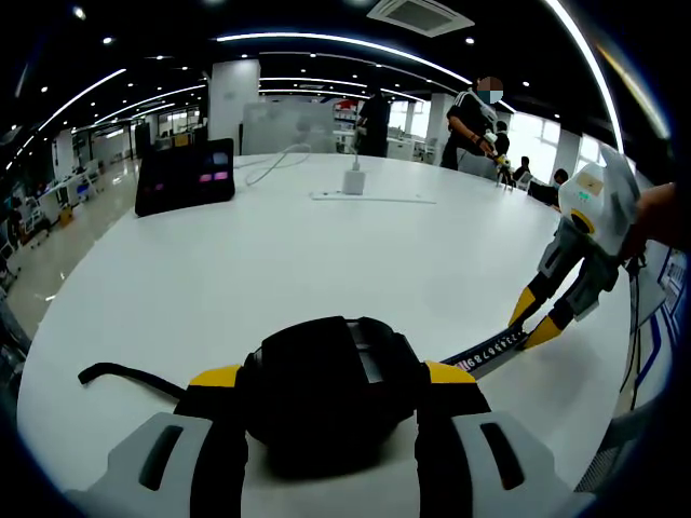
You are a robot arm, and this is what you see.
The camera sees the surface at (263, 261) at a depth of 257 millimeters.
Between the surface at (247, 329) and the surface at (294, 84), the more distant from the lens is the surface at (294, 84).
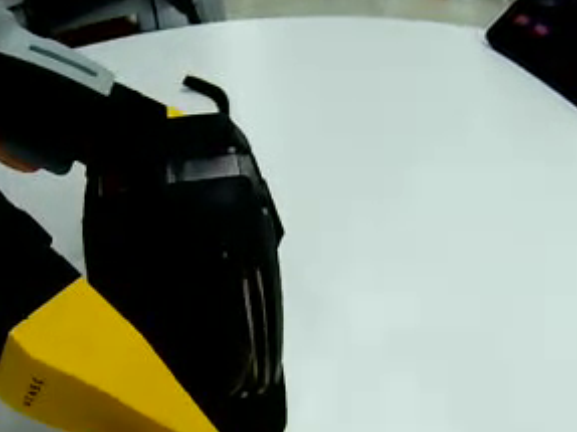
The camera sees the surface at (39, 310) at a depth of 72 millimeters.
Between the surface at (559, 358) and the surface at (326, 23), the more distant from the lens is the surface at (326, 23).
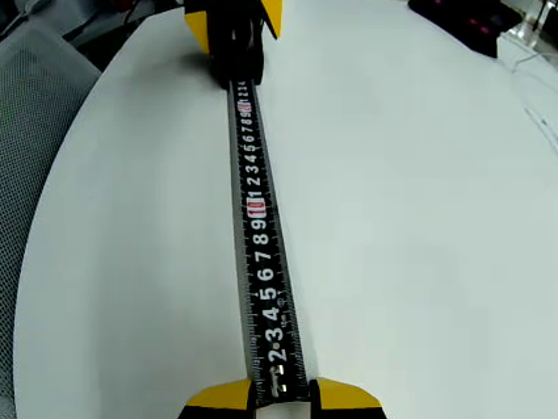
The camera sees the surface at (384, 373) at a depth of 113 millimeters.
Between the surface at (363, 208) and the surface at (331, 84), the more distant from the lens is the surface at (331, 84).
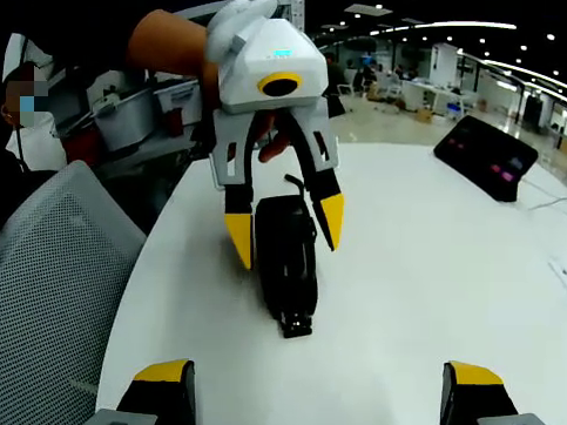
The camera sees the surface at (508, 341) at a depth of 133 millimeters.
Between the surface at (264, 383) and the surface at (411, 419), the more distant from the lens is the surface at (264, 383).
